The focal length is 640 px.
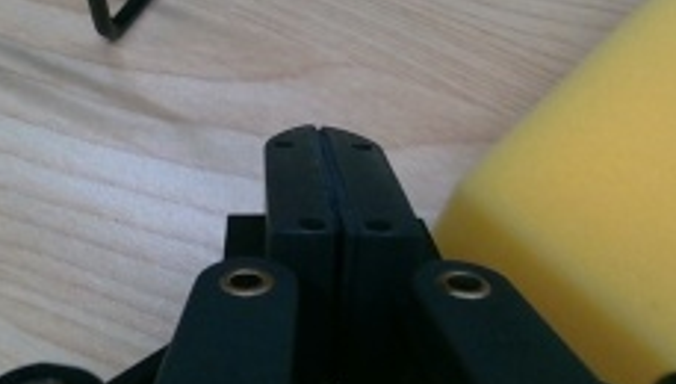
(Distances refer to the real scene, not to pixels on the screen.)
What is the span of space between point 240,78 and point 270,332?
93 millimetres

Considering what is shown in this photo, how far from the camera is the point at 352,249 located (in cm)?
7.7

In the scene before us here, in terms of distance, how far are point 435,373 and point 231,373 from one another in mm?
22

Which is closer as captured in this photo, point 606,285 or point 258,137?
point 606,285

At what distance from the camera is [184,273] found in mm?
121

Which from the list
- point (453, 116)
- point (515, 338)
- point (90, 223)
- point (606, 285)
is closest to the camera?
point (515, 338)

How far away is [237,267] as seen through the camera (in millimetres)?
74

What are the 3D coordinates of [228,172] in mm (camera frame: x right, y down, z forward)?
(-23, -4, 133)

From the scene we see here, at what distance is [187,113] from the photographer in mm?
139

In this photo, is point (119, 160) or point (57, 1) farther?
point (57, 1)

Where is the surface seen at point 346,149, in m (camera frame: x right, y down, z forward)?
(0.001, -0.007, 0.097)

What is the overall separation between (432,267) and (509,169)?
3.3 centimetres

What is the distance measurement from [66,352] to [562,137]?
0.302 ft

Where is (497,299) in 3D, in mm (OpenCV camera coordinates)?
(17, 12, 72)

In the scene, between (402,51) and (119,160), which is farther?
(402,51)

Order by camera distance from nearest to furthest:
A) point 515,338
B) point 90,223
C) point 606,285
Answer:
point 515,338 → point 606,285 → point 90,223

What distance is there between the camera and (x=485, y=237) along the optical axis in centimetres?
10.4

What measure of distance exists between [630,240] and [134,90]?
0.337 ft

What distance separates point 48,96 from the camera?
138 mm

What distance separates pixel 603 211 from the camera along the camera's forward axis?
101mm

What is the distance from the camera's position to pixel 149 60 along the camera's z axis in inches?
5.74

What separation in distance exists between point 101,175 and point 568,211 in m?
0.088

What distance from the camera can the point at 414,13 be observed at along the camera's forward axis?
0.162 meters
